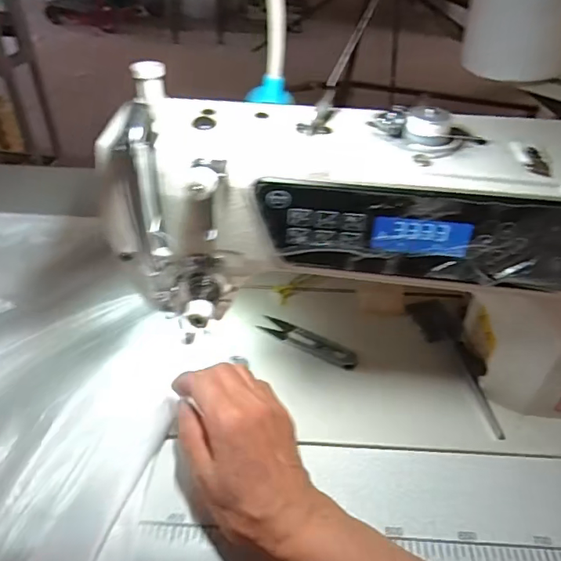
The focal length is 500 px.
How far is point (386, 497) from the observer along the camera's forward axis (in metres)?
0.361

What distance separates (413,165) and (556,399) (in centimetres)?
23.6

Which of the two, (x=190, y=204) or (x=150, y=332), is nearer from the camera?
(x=190, y=204)

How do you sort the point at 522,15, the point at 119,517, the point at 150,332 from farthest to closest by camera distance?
1. the point at 522,15
2. the point at 150,332
3. the point at 119,517

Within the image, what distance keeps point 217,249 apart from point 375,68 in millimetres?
1935

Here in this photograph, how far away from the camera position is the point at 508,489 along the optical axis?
1.210 ft

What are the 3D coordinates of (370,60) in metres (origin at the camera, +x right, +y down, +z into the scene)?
(0.366, -0.889, 2.016)

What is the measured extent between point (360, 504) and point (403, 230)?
0.199 metres

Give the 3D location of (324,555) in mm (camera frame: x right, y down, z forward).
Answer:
(26, 162, 295)

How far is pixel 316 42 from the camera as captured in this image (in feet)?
6.733

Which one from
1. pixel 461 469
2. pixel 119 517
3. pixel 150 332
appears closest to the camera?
pixel 119 517

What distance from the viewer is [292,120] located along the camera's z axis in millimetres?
314

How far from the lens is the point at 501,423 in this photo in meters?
0.405

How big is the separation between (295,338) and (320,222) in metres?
0.188

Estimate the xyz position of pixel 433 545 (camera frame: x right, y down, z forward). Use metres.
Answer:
(0.103, 0.179, 0.336)

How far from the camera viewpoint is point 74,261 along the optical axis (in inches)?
20.16

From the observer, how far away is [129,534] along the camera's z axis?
33.2 centimetres

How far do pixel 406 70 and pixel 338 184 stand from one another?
1.836 metres

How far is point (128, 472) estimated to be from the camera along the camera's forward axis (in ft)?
1.142

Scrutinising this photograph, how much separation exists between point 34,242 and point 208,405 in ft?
1.008

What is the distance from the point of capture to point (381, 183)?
0.918ft

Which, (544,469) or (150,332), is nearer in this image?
(544,469)

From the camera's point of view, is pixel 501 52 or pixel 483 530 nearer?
pixel 483 530
